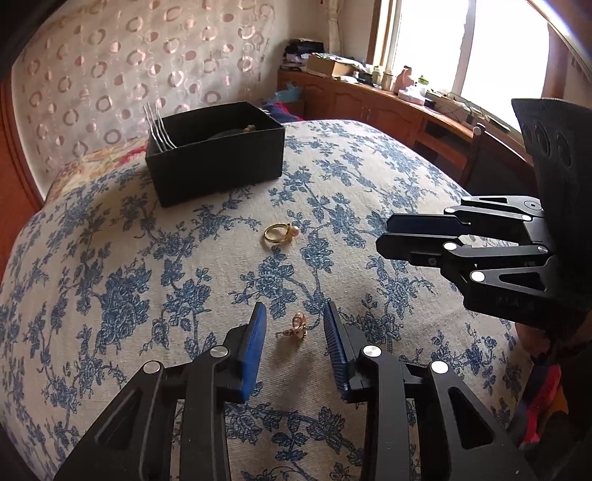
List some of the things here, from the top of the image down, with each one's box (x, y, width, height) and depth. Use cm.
1. cardboard box: [306, 54, 48, 23]; 135.6 cm
2. pink bottle: [393, 65, 22, 29]; 105.9 cm
3. wooden cabinet: [278, 72, 56, 48]; 149.0 cm
4. wooden cabinet: [332, 90, 35, 31]; 132.6 cm
5. wooden cabinet: [367, 101, 55, 47]; 107.6 cm
6. black box: [146, 102, 139, 105]; 17.5 cm
7. silver fork: [143, 102, 33, 50]; 20.2 cm
8. gold ring: [264, 223, 36, 20]; 17.3 cm

